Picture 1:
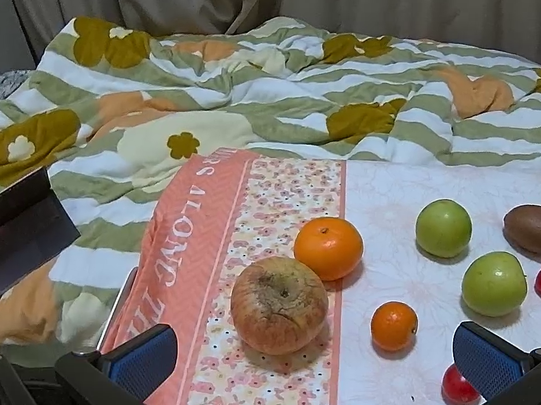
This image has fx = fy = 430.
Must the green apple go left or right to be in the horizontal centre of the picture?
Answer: left
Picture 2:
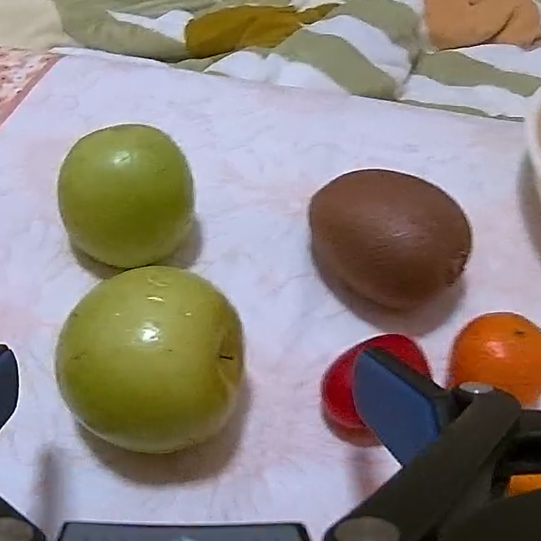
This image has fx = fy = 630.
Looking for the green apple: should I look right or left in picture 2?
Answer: left
